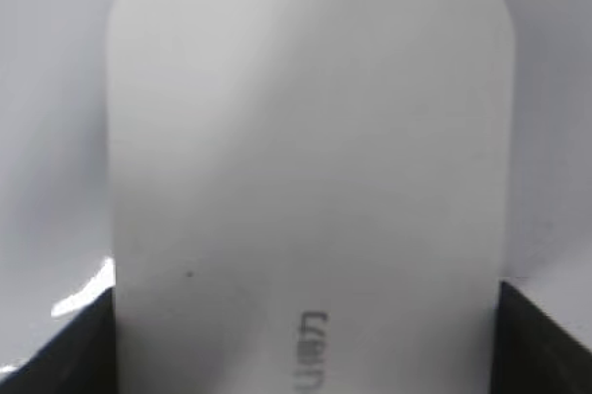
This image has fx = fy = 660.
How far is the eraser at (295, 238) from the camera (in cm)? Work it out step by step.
Physical size ≈ 6.3 cm
Edge pixels: (113, 238), (505, 238)
Size in the image = 505 − 113 = 392 px
Distance from the camera = focal length × physical size ÷ size in the image = 660 × 6.3 ÷ 392 = 10.6 cm
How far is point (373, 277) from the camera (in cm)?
10.7
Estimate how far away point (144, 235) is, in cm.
10.4
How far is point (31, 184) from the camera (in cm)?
13.4
